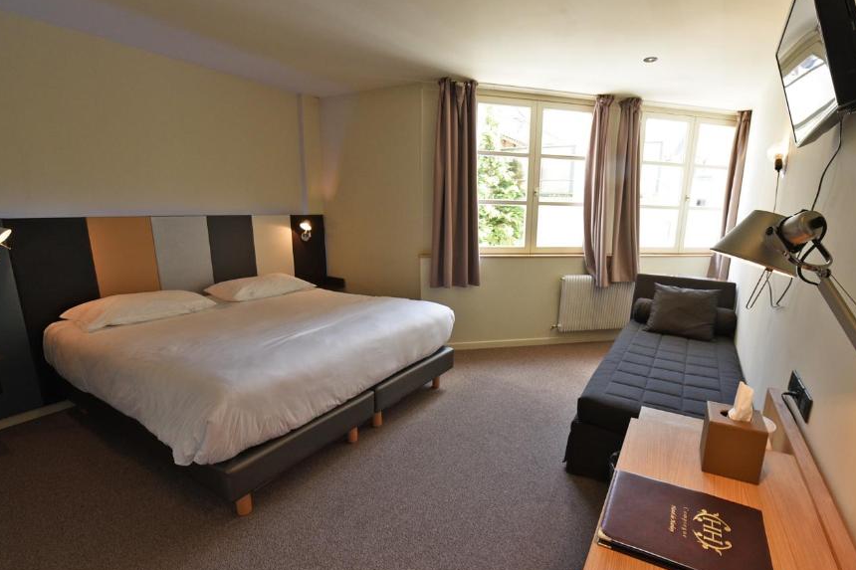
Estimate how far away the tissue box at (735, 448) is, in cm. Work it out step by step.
Opposite edges: (755, 410), (741, 481)
True size ≈ 20.0 cm
Size in the image = √((755 − 741)² + (481 − 410)²) = 72 px
Focal length ≈ 400 px
Depth = focal length × true size ÷ size in the image = 400 × 20.0 ÷ 72 = 111.1 cm
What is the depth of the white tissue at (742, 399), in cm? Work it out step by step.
Opposite edges: (748, 385), (734, 421)
True size ≈ 10.9 cm
Size in the image = √((748 − 734)² + (421 − 385)²) = 39 px
Depth = focal length × true size ÷ size in the image = 400 × 10.9 ÷ 39 = 111.8 cm
